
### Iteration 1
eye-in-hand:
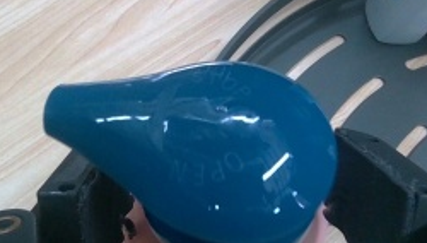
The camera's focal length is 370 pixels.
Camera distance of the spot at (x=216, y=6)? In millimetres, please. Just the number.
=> 278

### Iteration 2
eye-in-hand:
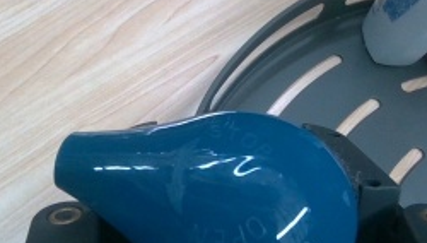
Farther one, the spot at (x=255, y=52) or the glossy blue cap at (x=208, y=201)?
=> spot at (x=255, y=52)
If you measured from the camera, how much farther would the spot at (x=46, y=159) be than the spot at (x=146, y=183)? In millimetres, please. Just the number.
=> 143
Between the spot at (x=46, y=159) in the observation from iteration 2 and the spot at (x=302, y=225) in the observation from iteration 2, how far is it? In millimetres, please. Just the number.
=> 185

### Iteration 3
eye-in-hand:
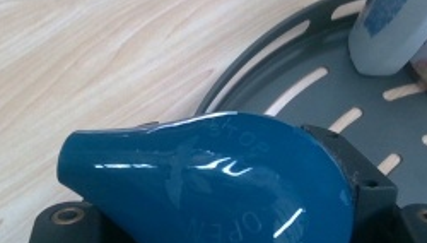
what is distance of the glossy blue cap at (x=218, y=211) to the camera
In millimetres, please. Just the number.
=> 68
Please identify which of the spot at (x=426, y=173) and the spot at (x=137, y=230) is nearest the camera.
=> spot at (x=137, y=230)
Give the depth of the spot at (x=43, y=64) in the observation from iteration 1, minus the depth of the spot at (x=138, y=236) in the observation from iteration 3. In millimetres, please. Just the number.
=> 175
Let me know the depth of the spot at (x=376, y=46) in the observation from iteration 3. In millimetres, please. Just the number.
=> 257

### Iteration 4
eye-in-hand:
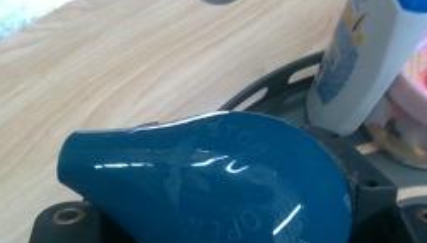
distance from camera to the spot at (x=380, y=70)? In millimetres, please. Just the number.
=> 207
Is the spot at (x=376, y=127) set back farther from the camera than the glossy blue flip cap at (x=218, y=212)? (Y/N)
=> Y
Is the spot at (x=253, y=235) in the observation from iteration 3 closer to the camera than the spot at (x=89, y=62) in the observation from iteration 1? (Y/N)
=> Y
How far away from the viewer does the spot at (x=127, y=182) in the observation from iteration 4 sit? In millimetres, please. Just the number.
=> 72
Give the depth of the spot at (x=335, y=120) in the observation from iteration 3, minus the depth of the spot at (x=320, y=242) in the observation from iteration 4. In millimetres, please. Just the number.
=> 196
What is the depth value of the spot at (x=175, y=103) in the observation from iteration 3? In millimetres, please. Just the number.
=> 267
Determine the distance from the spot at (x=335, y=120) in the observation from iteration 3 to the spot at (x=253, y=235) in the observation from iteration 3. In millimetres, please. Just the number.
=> 213
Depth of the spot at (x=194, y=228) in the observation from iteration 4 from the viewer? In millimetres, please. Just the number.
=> 68
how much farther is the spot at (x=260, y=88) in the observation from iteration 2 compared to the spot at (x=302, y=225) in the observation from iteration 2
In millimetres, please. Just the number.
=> 179
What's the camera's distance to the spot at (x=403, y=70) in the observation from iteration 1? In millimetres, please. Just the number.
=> 252
